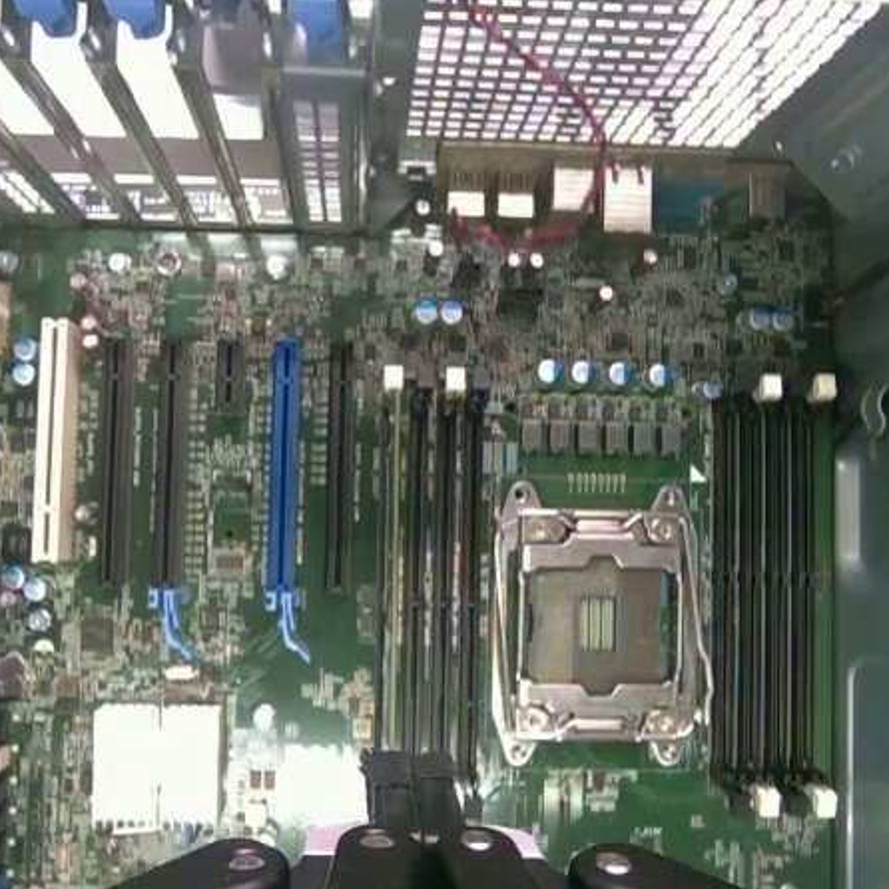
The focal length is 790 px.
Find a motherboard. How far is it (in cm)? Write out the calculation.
Pixel: (325, 501)
Edge pixels: (7, 569), (830, 563)
Span in pixels = √((830 − 7)² + (569 − 563)²) = 823 px
Real span ≈ 30.6 cm
Distance = focal length × real span / span in pixels = 790 × 30.6 / 823 = 29.4 cm
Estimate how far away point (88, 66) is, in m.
0.190
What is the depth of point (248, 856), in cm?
9.2
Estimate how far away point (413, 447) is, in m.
0.292
